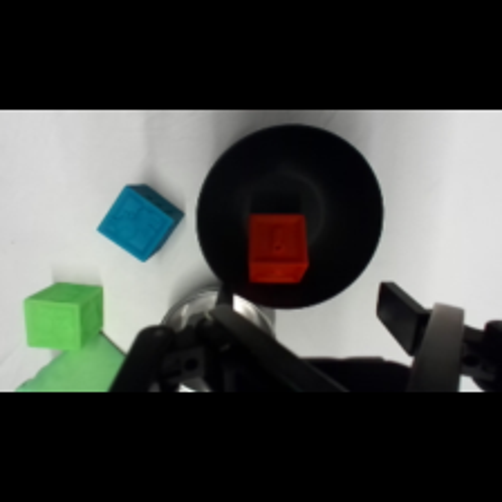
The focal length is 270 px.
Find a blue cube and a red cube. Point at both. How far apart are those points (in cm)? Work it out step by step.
Blue cube: pixel (140, 222), depth ≈ 26.4 cm
Red cube: pixel (276, 249), depth ≈ 25.8 cm
Difference across the image ≈ 13.5 cm
Depth difference = 26.4 − 25.8 = 0.6 cm
Straight-line distance = √(difference across the image² + depth difference²) = √(13.5² + 0.6²) = 13.5 cm
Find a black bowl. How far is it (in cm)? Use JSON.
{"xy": [337, 180], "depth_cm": 28.2}
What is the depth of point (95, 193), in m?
0.31
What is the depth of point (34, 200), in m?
0.31
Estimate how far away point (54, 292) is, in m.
0.30
